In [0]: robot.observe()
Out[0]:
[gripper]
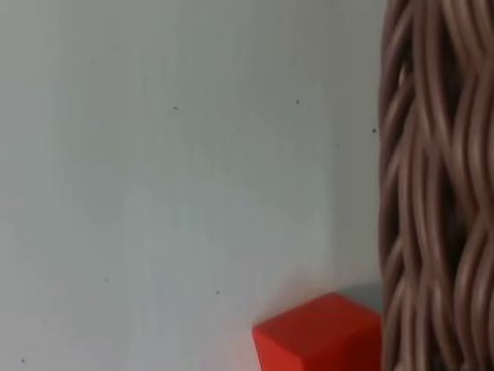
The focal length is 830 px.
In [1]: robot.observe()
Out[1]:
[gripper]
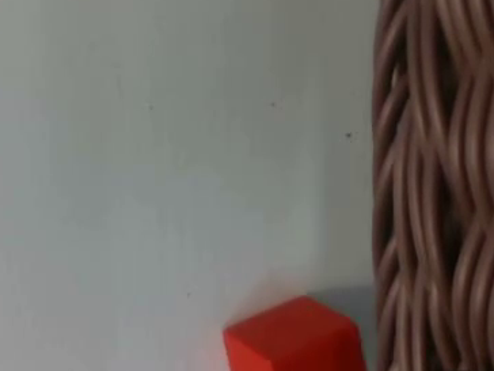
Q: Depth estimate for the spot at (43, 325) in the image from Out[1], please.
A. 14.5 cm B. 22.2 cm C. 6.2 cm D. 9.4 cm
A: B
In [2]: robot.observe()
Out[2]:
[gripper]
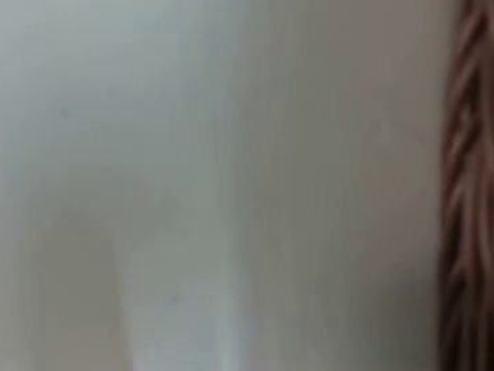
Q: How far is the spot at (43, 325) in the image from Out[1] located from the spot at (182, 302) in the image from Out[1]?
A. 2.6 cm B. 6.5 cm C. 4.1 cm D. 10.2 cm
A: C
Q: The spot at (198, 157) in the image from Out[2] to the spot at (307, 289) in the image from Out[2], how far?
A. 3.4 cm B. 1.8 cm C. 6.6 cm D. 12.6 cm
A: A
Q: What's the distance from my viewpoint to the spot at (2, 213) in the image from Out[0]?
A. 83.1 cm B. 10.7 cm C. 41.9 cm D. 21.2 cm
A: D
